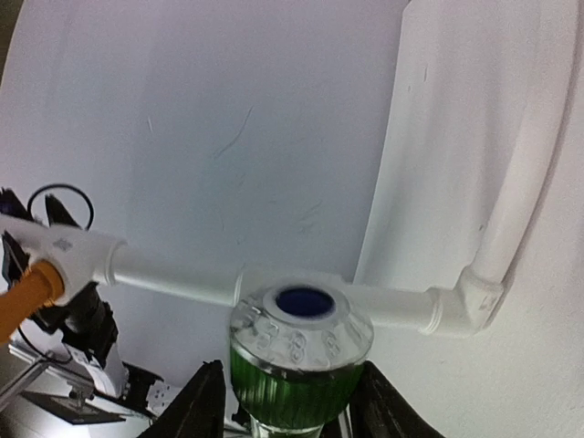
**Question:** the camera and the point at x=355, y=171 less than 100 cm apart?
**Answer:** Yes

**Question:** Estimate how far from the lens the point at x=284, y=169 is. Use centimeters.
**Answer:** 57.9 cm or so.

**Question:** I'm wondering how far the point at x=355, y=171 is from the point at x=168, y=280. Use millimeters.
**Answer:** Around 459 mm, point to point.

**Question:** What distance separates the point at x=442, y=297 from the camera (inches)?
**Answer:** 7.2 in from the camera.

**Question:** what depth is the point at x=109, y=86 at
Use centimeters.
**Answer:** The point at x=109, y=86 sits about 55.8 cm away.

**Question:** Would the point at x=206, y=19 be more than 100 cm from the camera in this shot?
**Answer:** No

